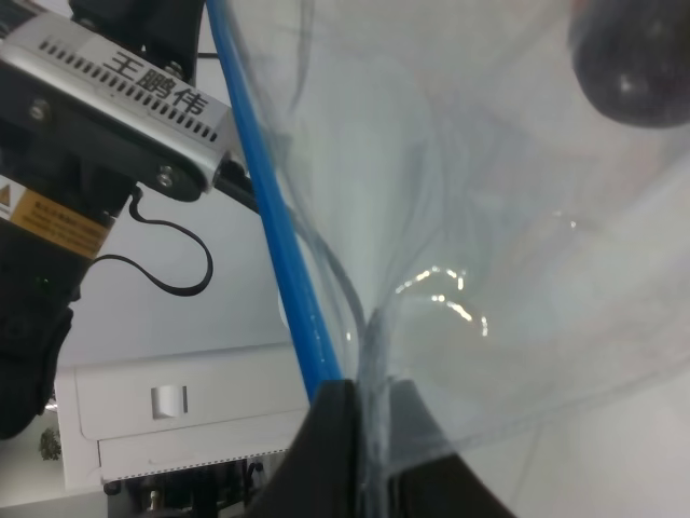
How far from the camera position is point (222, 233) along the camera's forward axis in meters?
0.868

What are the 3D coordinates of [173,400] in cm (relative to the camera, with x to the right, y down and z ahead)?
(-40.9, 33.2, 157.4)

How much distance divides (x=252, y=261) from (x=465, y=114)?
598 millimetres

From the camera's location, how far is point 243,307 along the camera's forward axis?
3.159 feet

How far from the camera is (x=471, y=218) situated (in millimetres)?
352

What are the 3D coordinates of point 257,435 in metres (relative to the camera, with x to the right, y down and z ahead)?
(-0.208, 0.418, 1.583)

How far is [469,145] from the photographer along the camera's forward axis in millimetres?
353

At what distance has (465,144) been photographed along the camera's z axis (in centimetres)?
35.4

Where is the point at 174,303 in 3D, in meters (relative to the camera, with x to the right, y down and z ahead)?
(-0.239, 0.058, 0.923)

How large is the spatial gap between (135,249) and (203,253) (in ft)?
0.284

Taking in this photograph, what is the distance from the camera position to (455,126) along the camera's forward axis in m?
0.357

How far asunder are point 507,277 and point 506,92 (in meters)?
0.097

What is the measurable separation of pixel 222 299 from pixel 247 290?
0.038 metres

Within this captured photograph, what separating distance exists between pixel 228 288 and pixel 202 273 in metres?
0.047

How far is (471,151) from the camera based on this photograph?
35.2 cm

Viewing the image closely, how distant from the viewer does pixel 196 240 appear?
855 mm

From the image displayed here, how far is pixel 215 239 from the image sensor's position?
0.870m
